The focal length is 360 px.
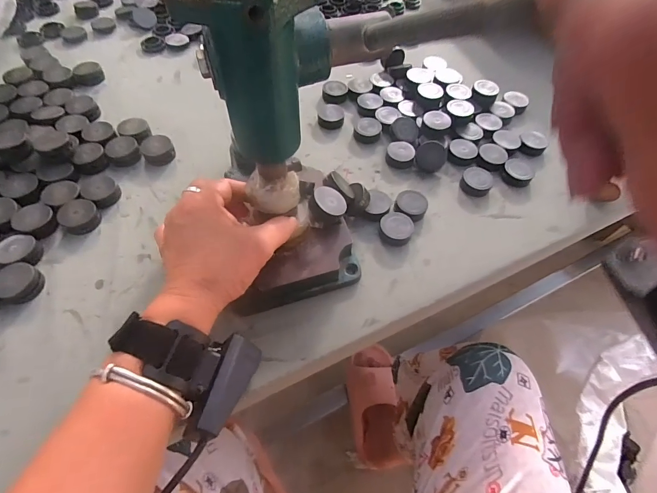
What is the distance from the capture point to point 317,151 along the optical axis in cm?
42.5

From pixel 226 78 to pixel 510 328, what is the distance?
2.158ft

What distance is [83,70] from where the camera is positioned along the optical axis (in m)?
0.465

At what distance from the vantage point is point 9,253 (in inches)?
12.48

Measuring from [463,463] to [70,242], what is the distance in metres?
0.441

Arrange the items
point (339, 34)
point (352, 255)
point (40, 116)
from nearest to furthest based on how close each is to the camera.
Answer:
point (339, 34), point (352, 255), point (40, 116)

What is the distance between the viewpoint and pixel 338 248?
0.315 m

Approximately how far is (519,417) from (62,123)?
584 mm

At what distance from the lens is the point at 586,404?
1.246ft

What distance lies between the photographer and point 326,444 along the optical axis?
82.3 centimetres

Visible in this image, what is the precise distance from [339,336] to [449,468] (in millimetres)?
197

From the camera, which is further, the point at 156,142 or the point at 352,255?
the point at 156,142

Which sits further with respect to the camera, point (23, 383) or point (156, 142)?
point (156, 142)

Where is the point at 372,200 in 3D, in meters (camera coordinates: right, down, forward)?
(0.045, -0.047, 0.365)

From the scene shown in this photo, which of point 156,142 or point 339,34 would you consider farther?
point 156,142

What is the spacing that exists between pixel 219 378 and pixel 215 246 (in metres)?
0.091

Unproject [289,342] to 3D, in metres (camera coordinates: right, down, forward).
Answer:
(-0.032, 0.080, 0.299)

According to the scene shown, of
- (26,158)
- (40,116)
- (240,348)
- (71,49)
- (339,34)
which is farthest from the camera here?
(71,49)

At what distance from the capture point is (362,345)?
1.008 feet

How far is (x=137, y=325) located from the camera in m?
0.216

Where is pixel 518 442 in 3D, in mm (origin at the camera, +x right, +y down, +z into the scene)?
(183, 189, 345)

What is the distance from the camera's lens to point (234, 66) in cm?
19.1

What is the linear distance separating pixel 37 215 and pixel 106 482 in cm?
28.3
